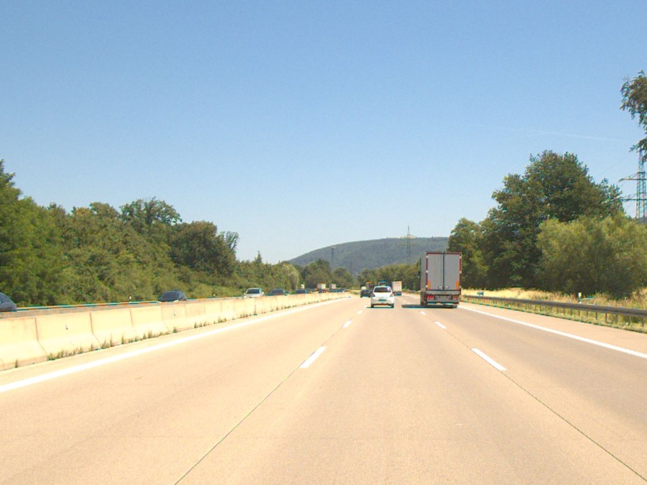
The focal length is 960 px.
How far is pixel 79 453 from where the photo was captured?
8.77 meters

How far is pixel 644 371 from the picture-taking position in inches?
669

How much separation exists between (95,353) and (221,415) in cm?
1085

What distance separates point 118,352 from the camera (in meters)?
21.7

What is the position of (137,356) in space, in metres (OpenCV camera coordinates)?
(-3.87, 2.29, 20.33)

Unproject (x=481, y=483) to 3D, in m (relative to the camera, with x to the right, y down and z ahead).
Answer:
(1.22, 1.78, 7.27)

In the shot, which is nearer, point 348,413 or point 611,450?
point 611,450

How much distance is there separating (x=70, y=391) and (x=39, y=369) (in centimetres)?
390

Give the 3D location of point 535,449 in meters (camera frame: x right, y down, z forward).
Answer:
(1.97, 1.84, 8.71)

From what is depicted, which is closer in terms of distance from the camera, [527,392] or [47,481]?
[47,481]

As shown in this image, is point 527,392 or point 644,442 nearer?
point 644,442

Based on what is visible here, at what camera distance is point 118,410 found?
1165cm

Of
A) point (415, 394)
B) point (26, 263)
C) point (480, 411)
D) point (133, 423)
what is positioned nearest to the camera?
point (133, 423)

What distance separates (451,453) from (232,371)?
874 centimetres

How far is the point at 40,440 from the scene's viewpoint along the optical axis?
9.47 m

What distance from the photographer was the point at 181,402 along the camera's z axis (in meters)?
12.6

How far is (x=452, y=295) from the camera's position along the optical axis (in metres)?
68.4

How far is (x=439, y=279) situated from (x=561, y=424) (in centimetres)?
5833

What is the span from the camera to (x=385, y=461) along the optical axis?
8.24 metres

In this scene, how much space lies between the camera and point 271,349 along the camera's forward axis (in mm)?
22604

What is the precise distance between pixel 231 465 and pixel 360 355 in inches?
495

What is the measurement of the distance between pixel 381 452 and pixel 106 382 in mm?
7536

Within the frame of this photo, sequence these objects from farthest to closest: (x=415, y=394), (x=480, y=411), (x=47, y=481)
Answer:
(x=415, y=394) > (x=480, y=411) > (x=47, y=481)
